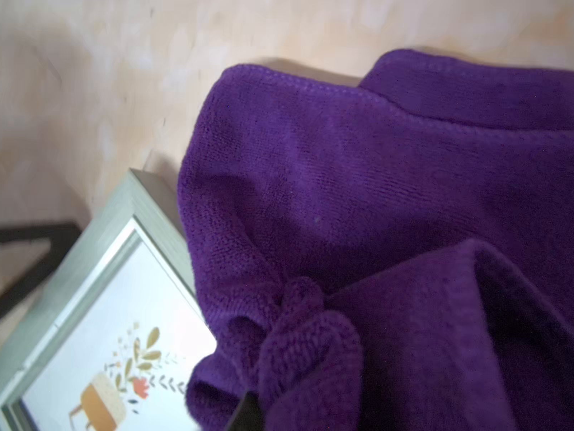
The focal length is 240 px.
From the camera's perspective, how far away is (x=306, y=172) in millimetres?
112

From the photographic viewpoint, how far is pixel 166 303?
0.470ft

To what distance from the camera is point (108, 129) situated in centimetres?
16.9

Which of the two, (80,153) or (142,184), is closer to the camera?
(142,184)

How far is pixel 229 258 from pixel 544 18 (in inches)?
6.41

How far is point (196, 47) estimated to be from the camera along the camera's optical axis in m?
0.150

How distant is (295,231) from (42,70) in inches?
9.64

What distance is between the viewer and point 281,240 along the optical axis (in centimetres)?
11.3

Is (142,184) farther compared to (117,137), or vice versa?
(117,137)

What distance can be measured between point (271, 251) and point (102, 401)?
0.154 meters

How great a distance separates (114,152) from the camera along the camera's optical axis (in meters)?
0.167

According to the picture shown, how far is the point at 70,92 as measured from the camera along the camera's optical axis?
7.20 inches

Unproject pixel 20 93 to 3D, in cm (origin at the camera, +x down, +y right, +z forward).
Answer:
(-9.4, -22.1, 20.1)

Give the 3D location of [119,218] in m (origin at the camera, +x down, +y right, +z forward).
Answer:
(0.002, -0.097, 0.141)

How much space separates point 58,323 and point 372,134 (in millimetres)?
218

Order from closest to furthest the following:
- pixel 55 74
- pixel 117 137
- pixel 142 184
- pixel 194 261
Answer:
pixel 194 261
pixel 142 184
pixel 117 137
pixel 55 74

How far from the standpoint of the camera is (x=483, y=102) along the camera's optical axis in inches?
3.97

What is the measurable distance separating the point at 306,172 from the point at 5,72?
286 mm

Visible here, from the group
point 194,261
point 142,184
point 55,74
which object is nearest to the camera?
point 194,261

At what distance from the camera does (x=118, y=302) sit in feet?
0.503

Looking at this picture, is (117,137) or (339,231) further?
(117,137)

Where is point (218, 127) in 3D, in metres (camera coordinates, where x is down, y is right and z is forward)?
(-0.039, -0.032, 0.113)
